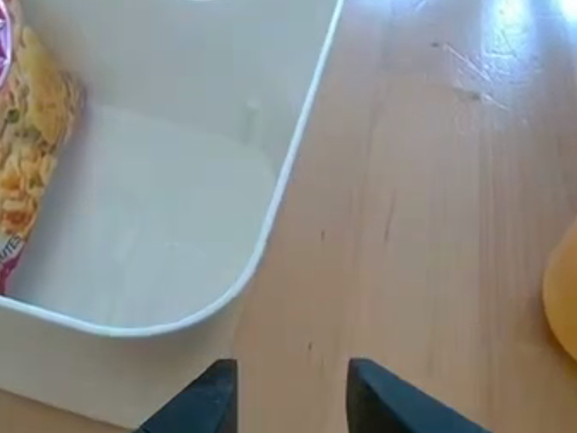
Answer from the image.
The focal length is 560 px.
### Is the tray @ (x=184, y=225) inside 20 cm of the manipulator's finger tips?
A) No B) Yes
B

